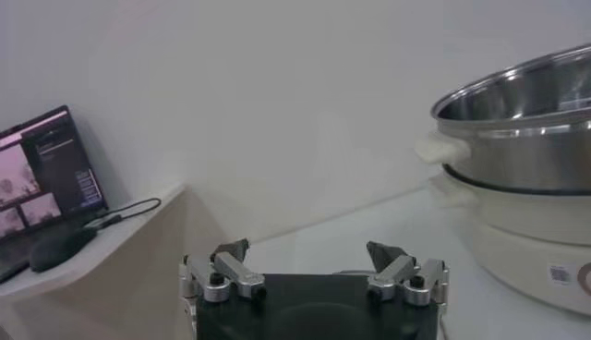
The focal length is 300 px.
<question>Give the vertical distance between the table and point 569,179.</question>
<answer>about 16.5 centimetres</answer>
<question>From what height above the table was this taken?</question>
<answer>about 32.7 centimetres</answer>
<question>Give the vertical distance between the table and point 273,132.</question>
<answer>about 23.1 centimetres</answer>
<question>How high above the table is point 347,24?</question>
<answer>about 37.8 centimetres</answer>
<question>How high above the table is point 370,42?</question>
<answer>about 32.9 centimetres</answer>
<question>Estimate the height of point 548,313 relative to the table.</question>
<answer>about 0.0 centimetres</answer>
